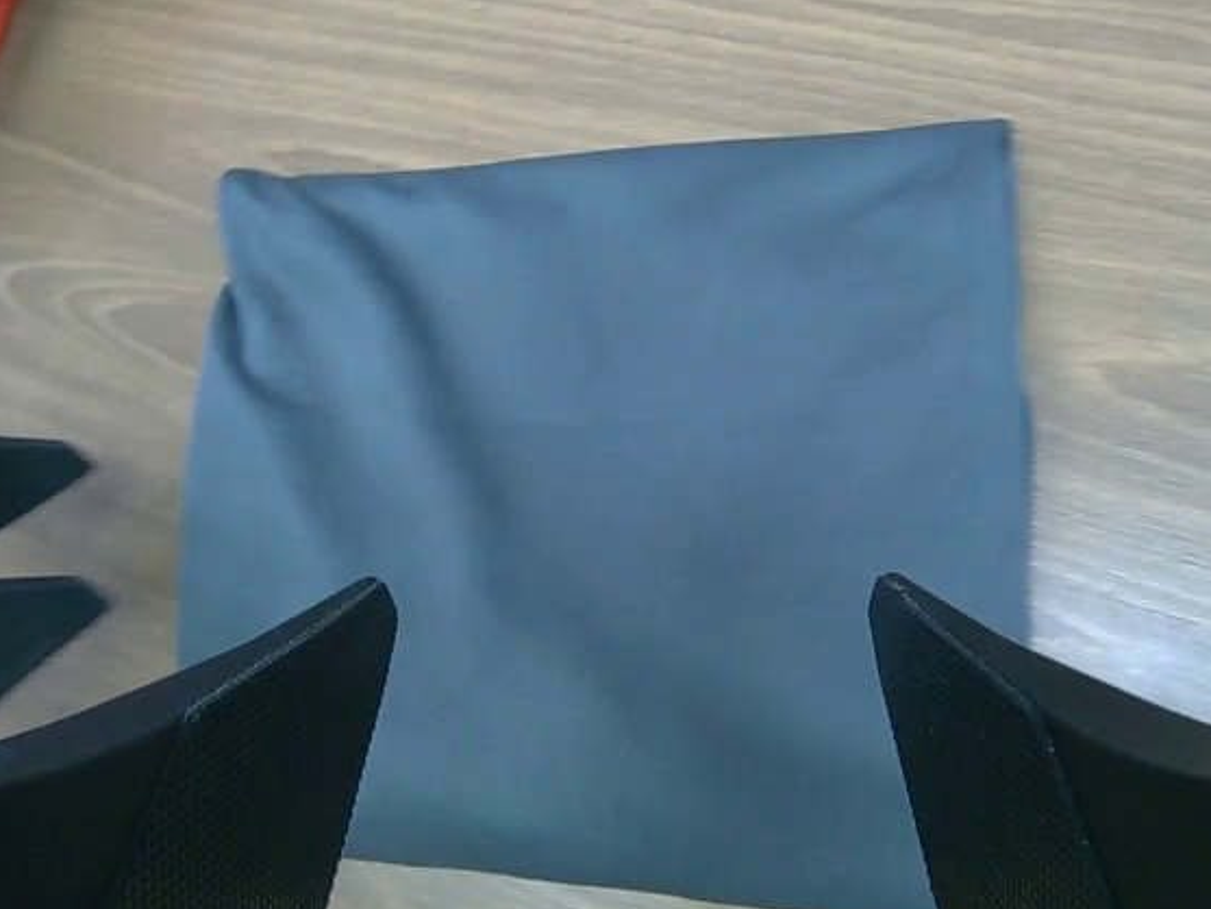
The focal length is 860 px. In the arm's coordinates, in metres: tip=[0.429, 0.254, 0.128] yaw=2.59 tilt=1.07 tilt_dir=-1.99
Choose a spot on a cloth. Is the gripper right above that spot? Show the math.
Cloth: at (627, 407)
Spot straight below the gripper: (730, 614)
Offset right in the picture ~ -0.031 m
Offset up in the picture ~ 0.064 m
Picture right, in the arm's axes = (cos(yaw), sin(yaw)) = (cos(2.59), sin(2.59)) = (-0.852, 0.524)
Picture up, in the arm's axes = (-sin(yaw), cos(yaw)) = (-0.524, -0.852)
Move = offset right * picture right + offset up * picture up = -0.031 * (-0.852, 0.524) + 0.064 * (-0.524, -0.852) = (-0.007, -0.071) m
Target = tip + move = (0.429, 0.254) + (-0.007, -0.071) = (0.422, 0.183) m
Length of the move = sqrt((-0.007)**2 + (-0.071)**2) = 0.071 m
Lined up (within 0.02 m)? 0.071 >= 0.02, so no
